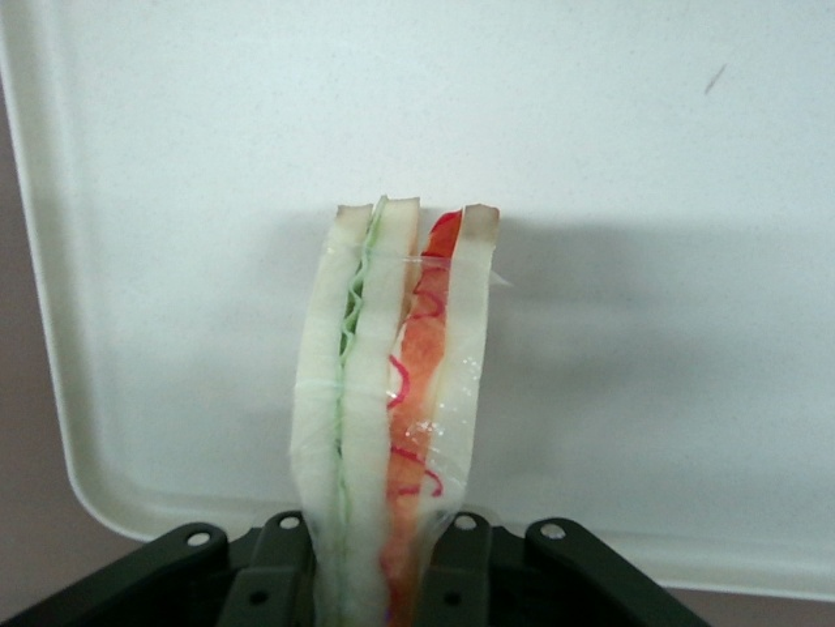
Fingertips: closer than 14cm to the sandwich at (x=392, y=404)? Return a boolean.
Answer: True
